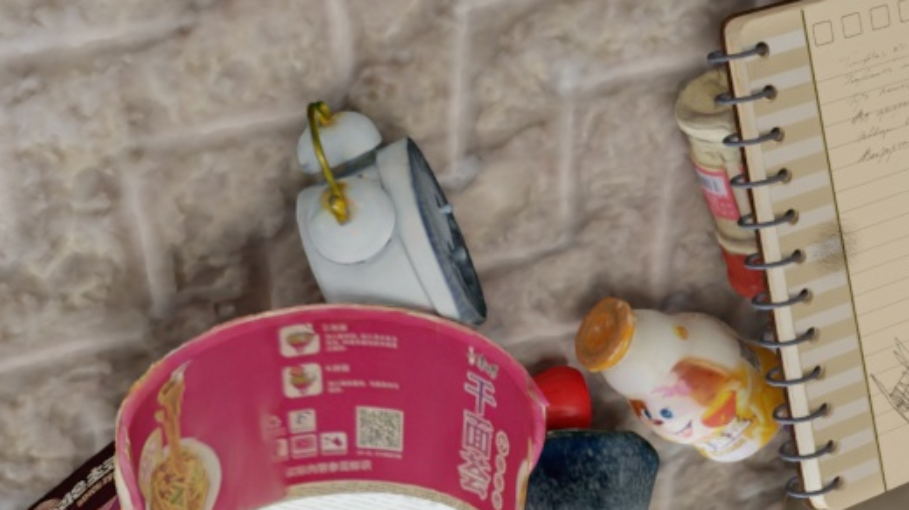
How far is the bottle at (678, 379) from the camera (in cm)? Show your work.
Edge pixels: (602, 299), (766, 446)
Actual size ≈ 10.5 cm
Apparent size = sqrt((766 - 602)^2 + (446 - 299)^2) = 220 px
Focal length ≈ 1600 px
Distance from the camera = focal length * actual size / apparent size = 1600 * 10.5 / 220 = 76.4 cm
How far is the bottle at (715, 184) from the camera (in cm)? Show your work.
Edge pixels: (704, 68), (748, 301)
Actual size ≈ 10.7 cm
Apparent size = sqrt((748 - 704)^2 + (301 - 68)^2) = 237 px
Distance from the camera = focal length * actual size / apparent size = 1600 * 10.7 / 237 = 72.2 cm
